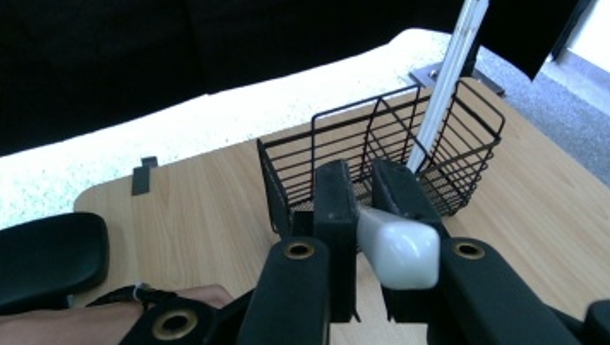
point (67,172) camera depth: 135.9 centimetres
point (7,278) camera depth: 36.0 centimetres
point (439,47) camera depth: 178.8 centimetres
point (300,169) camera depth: 47.4 centimetres
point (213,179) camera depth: 47.0 centimetres
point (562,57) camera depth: 165.7 centimetres
